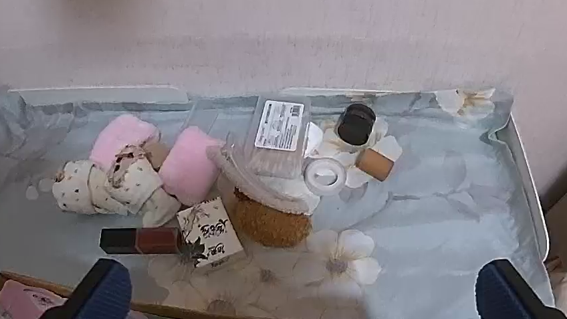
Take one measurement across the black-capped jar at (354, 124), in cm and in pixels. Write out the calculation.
Actual size ≈ 4.7 cm
Edges: (348, 144), (362, 104)
Size in the image = √((362 - 348)² + (144 - 104)²) = 42 px
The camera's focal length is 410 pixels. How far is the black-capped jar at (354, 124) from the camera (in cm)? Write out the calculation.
Distance = focal length × actual size / size in the image = 410 × 4.7 / 42 = 45.9 cm
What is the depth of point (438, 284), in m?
0.360
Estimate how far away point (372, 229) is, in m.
0.397
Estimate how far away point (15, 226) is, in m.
0.379
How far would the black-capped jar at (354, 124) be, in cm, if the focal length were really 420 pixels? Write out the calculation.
Distance = focal length × actual size / size in the image = 420 × 4.7 / 42 = 47.0 cm
